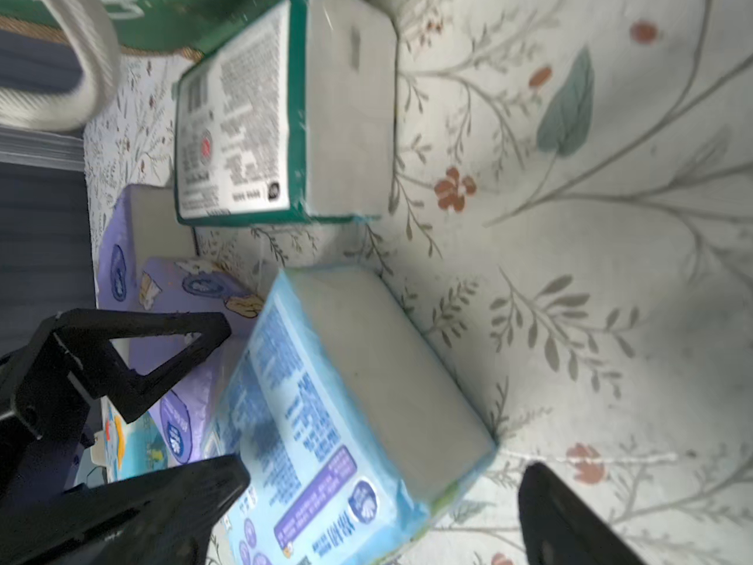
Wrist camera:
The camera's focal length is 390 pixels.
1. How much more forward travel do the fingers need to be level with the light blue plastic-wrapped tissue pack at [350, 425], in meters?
0.027
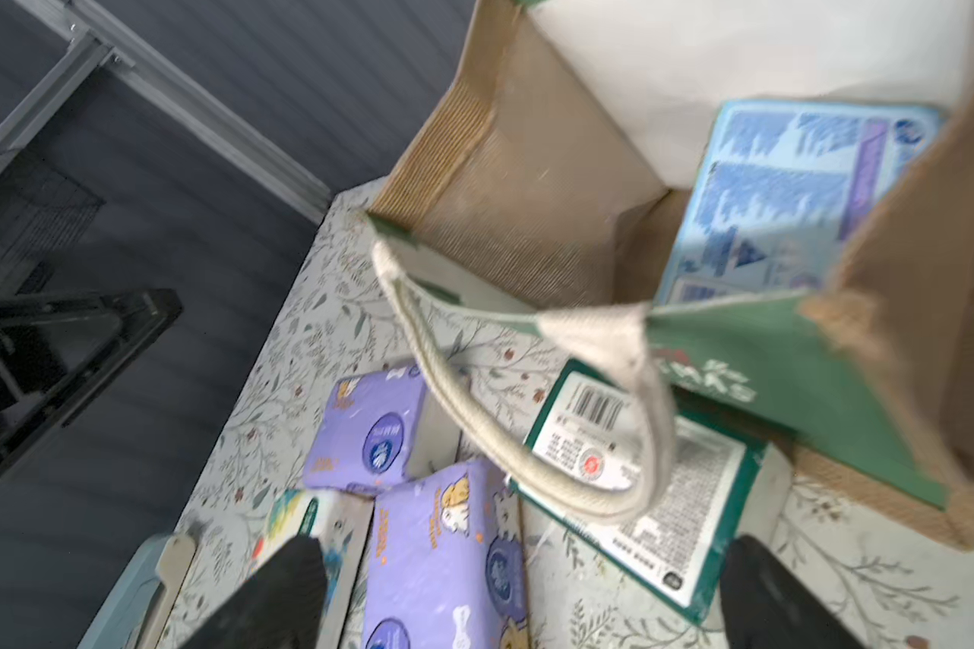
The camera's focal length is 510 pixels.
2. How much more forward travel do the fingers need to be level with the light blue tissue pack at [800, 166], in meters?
0.174
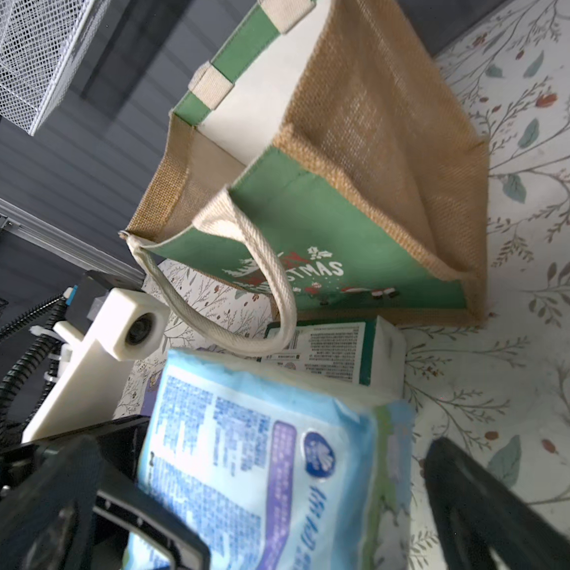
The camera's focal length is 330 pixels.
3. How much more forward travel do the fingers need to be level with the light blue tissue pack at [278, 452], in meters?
0.012
